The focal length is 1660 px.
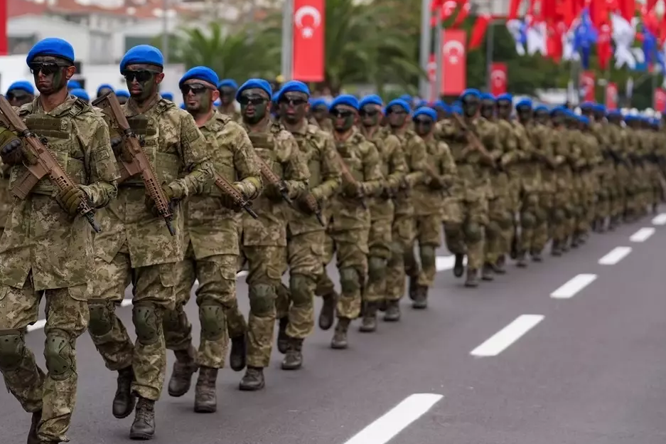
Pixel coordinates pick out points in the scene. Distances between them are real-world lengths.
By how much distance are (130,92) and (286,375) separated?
299 centimetres

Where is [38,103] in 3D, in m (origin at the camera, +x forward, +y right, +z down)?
(7.75, -1.38, -0.55)

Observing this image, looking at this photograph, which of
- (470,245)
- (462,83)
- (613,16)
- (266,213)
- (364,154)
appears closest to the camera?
(266,213)

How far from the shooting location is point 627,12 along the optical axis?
33682 mm

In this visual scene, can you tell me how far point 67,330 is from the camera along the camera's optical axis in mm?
7704

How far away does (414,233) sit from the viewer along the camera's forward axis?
1492 cm

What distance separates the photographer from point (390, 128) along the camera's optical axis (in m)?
14.5

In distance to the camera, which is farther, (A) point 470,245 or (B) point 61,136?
(A) point 470,245

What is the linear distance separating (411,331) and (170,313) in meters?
4.59

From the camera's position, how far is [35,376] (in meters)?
7.77

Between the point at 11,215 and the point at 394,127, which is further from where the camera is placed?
the point at 394,127

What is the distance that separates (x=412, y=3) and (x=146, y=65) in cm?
5571

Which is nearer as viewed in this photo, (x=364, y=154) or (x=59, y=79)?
(x=59, y=79)

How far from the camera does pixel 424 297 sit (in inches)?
602

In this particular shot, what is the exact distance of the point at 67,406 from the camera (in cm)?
761

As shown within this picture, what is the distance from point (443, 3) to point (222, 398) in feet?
101

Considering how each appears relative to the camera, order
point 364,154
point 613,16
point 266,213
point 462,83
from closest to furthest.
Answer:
point 266,213
point 364,154
point 462,83
point 613,16

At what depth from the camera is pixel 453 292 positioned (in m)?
16.7

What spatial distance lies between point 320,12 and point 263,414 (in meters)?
24.7

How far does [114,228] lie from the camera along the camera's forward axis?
867 centimetres

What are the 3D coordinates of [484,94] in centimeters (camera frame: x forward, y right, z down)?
(1855, 168, -141)

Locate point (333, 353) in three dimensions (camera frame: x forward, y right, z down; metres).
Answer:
(12.17, 0.01, 0.96)

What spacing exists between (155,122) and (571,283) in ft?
32.5
